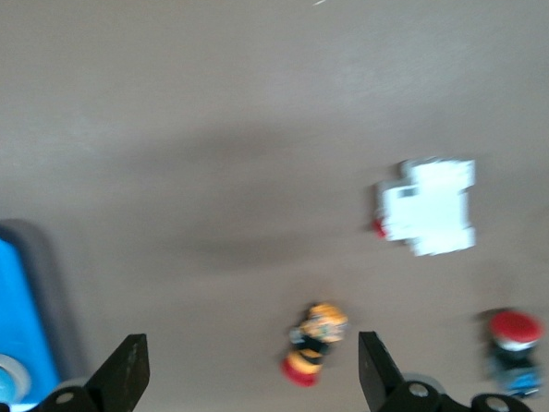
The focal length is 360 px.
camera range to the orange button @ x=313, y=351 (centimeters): 34.0
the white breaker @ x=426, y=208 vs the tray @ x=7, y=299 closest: white breaker
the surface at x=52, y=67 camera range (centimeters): 32.0
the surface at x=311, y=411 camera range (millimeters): 393
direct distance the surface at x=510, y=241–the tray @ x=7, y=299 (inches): 20.2
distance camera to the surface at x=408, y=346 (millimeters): 362
